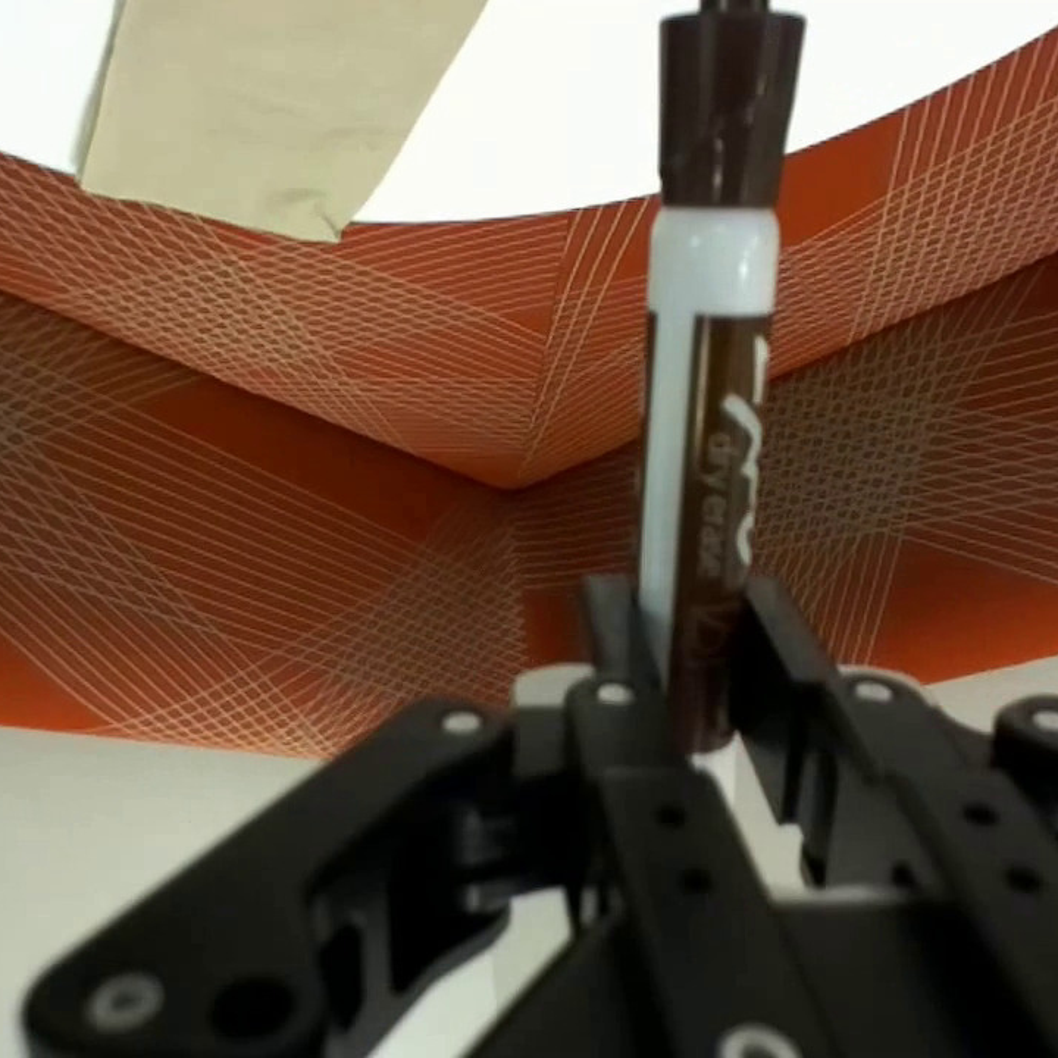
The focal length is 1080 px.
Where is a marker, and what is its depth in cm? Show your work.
Location: (731, 46)
Edge pixels: (647, 371), (765, 378)
Size in pixels = √((765 - 647)² + (378 - 371)²) = 118 px
Physical size ≈ 1.5 cm
Distance from the camera = focal length × physical size / size in pixels = 1080 × 1.5 / 118 = 13.7 cm
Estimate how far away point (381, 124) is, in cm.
39.5
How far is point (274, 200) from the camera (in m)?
0.42
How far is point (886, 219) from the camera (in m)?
0.95
